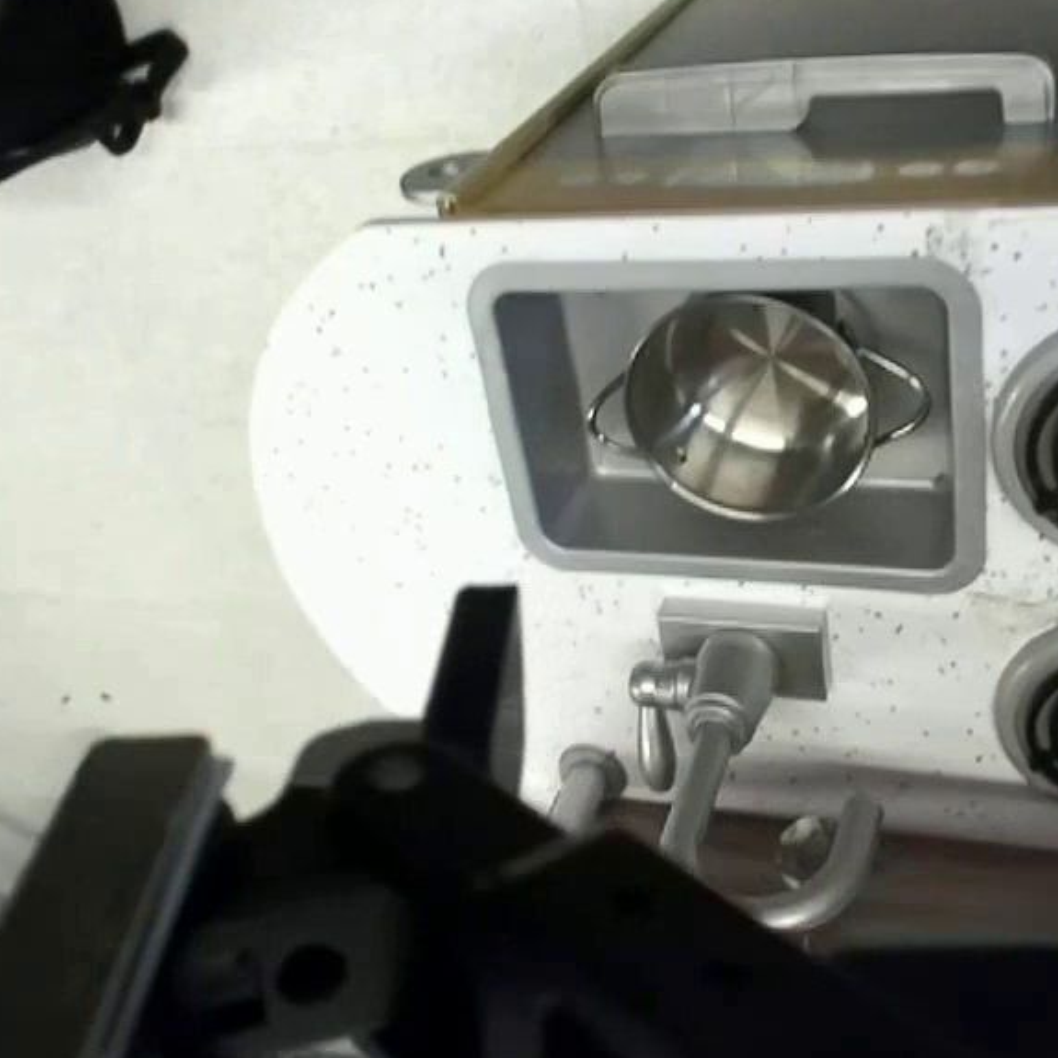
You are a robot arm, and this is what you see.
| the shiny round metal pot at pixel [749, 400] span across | 13.3 cm |
